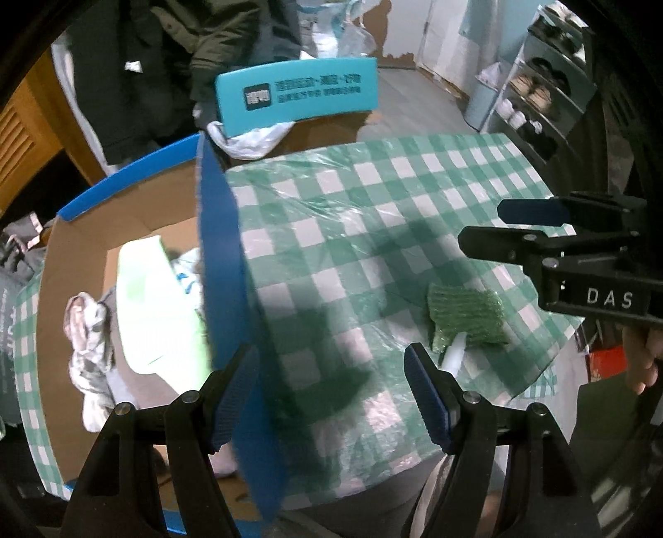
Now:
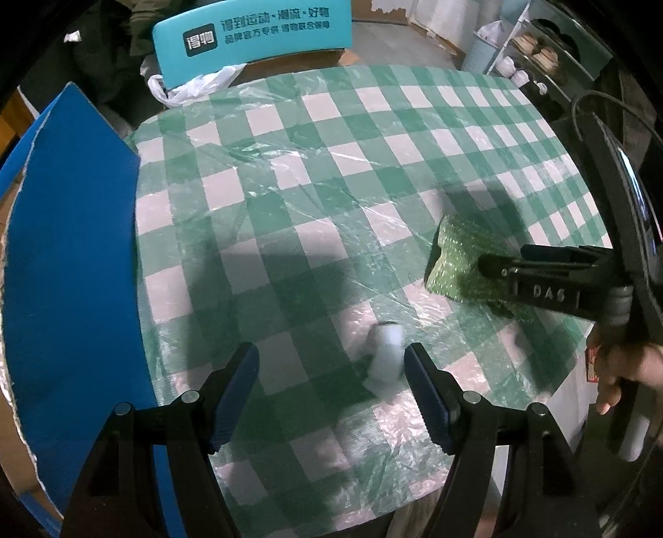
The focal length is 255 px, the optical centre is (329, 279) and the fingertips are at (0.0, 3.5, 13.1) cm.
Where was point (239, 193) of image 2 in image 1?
[320, 236]
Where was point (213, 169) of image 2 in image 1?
[298, 216]
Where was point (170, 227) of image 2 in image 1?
[273, 256]
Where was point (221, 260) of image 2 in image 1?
[313, 281]
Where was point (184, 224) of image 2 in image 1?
[283, 254]
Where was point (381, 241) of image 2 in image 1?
[414, 271]
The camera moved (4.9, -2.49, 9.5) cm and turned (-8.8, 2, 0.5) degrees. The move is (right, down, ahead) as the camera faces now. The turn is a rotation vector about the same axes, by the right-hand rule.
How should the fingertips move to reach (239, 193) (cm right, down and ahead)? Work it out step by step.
Match in image 1: (320, 236)
Lens distortion: too large to triangulate
Estimated depth ≈ 18.0 cm
Right of the camera ≈ -7.0 cm
Down from the camera ≈ -6.7 cm
Offset = (right, down, depth) - fingertips = (-7.0, -6.7, 18.0) - (0.0, 3.5, 13.1) = (-7.0, -10.2, 4.9) cm
Is that point where the fingertips would close? no
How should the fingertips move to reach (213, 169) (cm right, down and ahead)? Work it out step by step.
Match in image 1: (298, 216)
Lens distortion: too large to triangulate
Estimated depth ≈ 17.9 cm
Right of the camera ≈ -9.5 cm
Down from the camera ≈ -9.0 cm
Offset = (right, down, depth) - fingertips = (-9.5, -9.0, 17.9) - (0.0, 3.5, 13.1) = (-9.5, -12.5, 4.8) cm
Is that point where the fingertips would close? no
